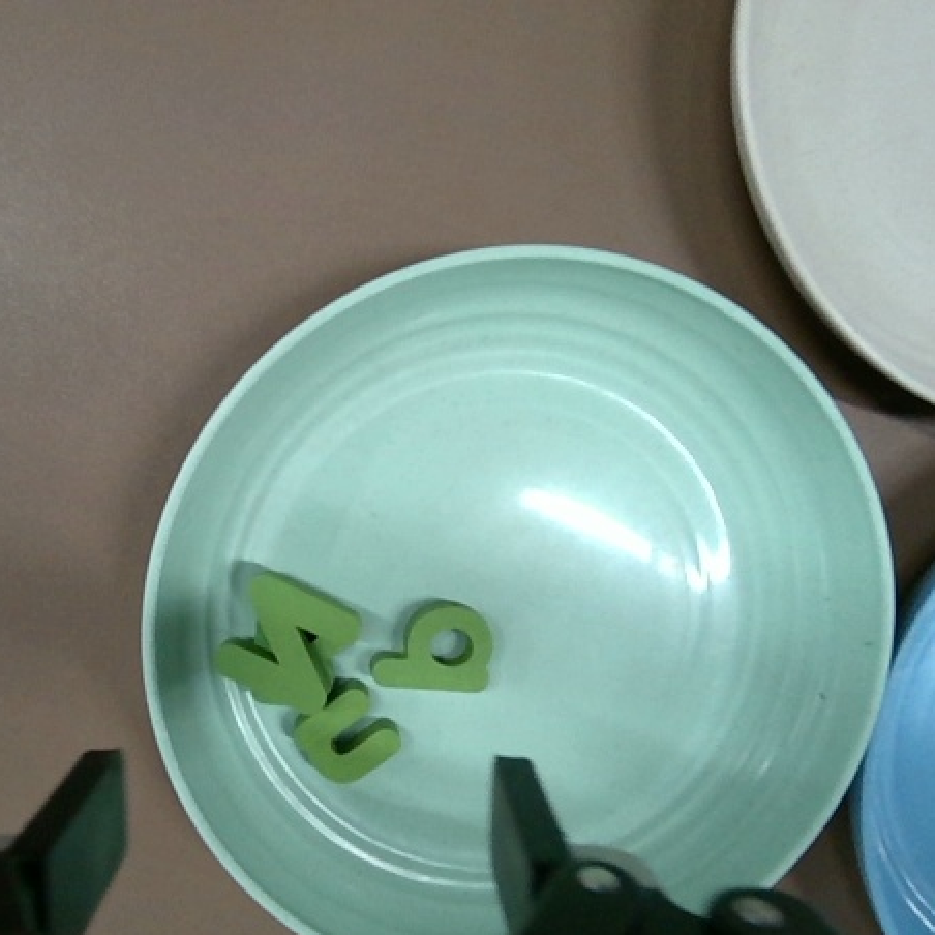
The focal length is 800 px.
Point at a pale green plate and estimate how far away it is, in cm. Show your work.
Pixel: (685, 416)
Endpoints: (154, 722), (872, 481)
Size in the image = √((872 − 154)² + (722 − 481)²) = 757 px
Real size ≈ 19.4 cm
Distance = focal length × real size ÷ size in the image = 800 × 19.4 ÷ 757 = 20.5 cm
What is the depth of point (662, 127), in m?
0.22
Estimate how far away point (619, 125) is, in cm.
22.1
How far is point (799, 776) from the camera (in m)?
0.22
